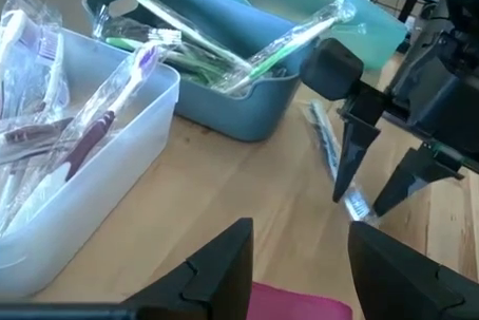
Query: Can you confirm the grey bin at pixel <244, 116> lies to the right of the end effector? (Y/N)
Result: N.
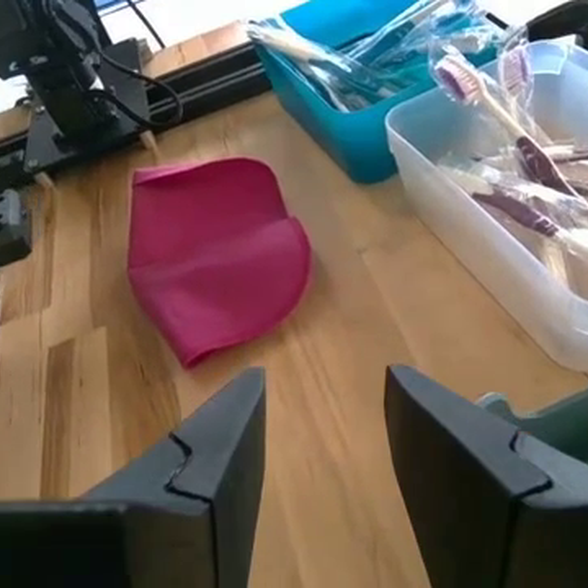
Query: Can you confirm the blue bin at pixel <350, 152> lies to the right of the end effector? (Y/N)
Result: Y.
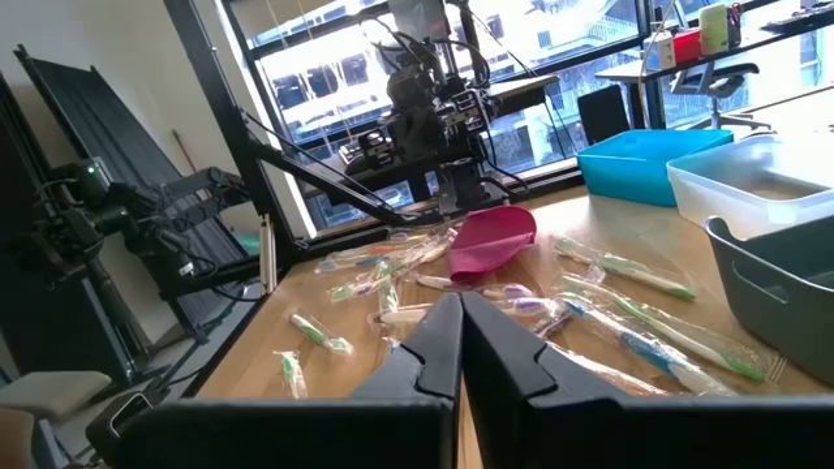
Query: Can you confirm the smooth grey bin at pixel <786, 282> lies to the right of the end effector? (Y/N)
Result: Y.
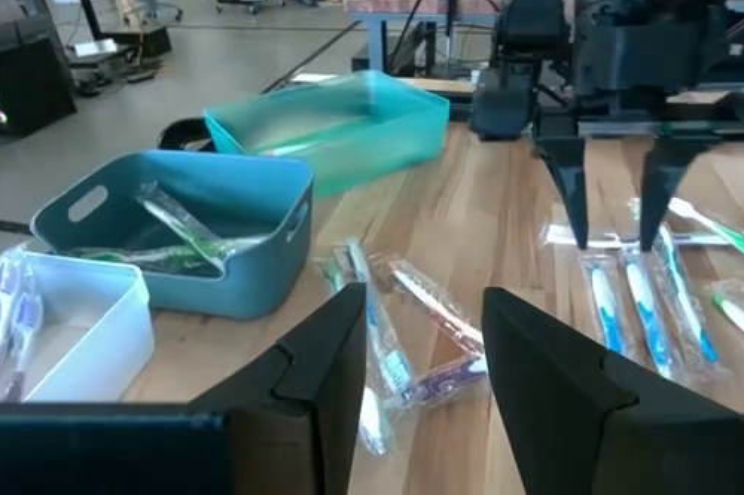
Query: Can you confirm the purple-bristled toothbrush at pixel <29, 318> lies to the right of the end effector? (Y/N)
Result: N.
